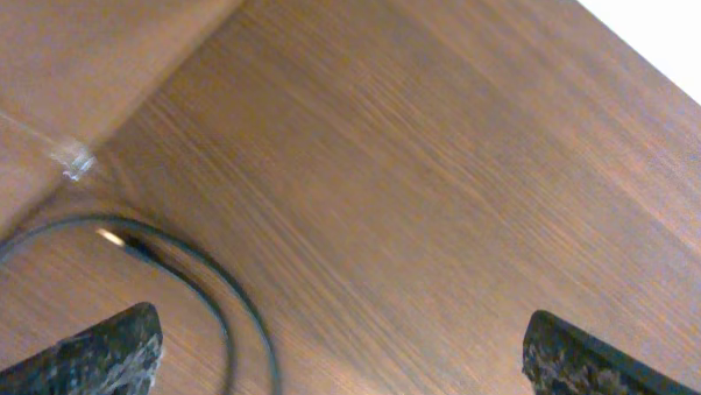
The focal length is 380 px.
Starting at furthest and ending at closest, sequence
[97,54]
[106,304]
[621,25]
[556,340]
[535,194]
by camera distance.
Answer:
[621,25], [535,194], [97,54], [106,304], [556,340]

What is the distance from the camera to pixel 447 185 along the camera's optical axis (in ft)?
1.09

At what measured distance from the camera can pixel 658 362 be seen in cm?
34.1

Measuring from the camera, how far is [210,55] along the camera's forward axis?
0.31 metres

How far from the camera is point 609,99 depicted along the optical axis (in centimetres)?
38.2

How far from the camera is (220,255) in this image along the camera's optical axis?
0.934 ft

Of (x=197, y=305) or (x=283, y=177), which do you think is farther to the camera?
(x=283, y=177)

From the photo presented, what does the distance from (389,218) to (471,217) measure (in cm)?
7.4

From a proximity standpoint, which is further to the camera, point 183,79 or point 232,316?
point 183,79

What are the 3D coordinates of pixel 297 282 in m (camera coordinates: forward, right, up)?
(0.292, -0.041, -0.066)

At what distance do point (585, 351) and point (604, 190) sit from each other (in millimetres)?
352

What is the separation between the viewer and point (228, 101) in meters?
0.31

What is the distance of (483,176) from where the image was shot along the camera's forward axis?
1.115 feet

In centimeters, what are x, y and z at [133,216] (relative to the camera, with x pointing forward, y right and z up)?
(27.7, -16.0, -1.4)

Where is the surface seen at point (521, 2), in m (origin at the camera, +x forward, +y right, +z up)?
(0.381, 0.174, 0.199)

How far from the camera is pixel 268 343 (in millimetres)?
281

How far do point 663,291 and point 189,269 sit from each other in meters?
0.42

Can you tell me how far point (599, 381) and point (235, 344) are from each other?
0.26m

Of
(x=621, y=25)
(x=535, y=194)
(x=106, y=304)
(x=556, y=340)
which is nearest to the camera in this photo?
(x=556, y=340)

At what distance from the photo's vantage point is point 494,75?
0.36m

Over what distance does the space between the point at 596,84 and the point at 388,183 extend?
0.25 m

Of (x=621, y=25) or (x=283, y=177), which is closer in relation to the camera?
(x=283, y=177)

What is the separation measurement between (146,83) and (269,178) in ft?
0.40
